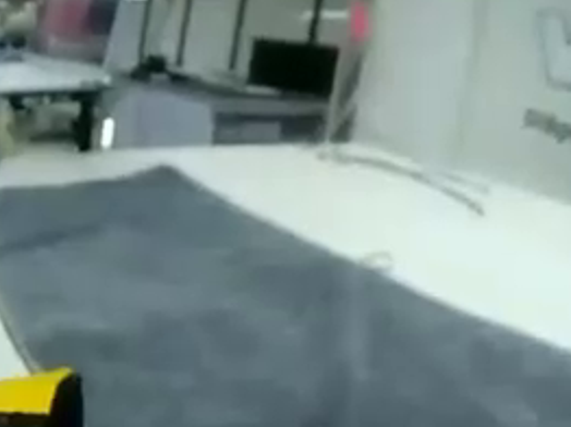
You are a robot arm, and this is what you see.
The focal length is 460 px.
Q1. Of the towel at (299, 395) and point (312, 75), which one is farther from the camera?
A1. point (312, 75)

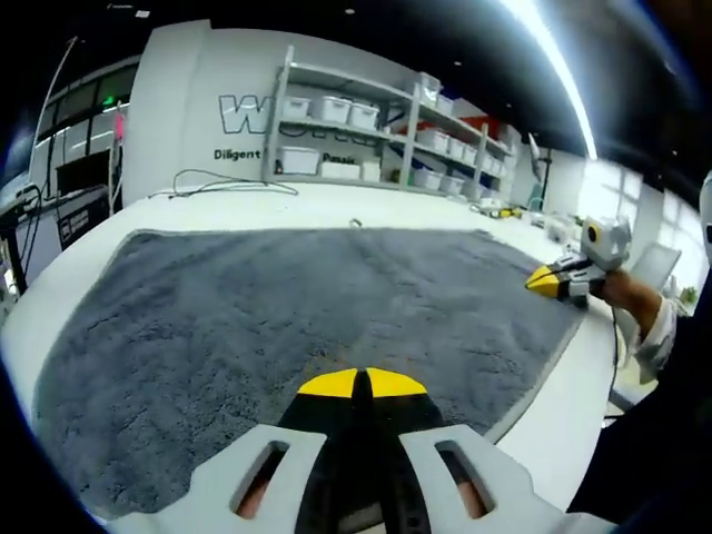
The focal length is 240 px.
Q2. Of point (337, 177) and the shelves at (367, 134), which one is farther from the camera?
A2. point (337, 177)

